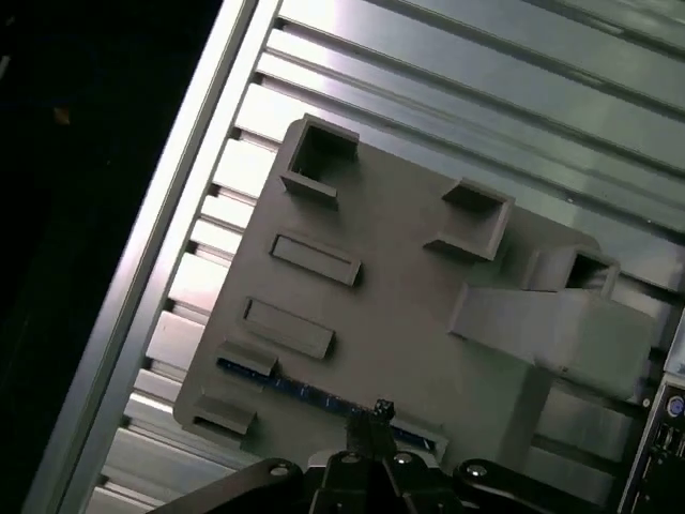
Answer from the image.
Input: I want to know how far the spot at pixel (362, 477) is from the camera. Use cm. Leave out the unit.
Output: 10.2
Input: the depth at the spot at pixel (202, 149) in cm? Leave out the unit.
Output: 27.4
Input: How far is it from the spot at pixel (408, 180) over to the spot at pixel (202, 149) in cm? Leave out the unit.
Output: 13.4
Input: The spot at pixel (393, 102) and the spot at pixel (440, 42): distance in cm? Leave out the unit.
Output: 5.2
